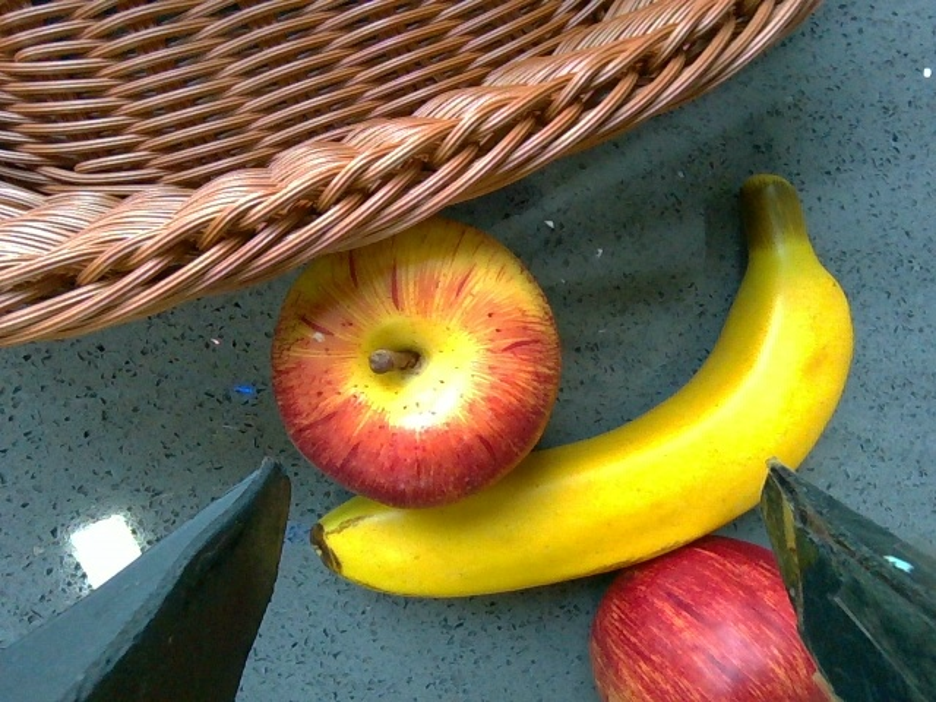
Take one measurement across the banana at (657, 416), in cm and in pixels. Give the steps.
Real size ≈ 16.5 cm
Endpoints: (431, 596), (832, 278)
Apparent size = sqrt((832 - 431)^2 + (596 - 278)^2) = 512 px
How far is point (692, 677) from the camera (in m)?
0.15
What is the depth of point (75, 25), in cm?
16.1
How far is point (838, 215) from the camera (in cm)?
22.3
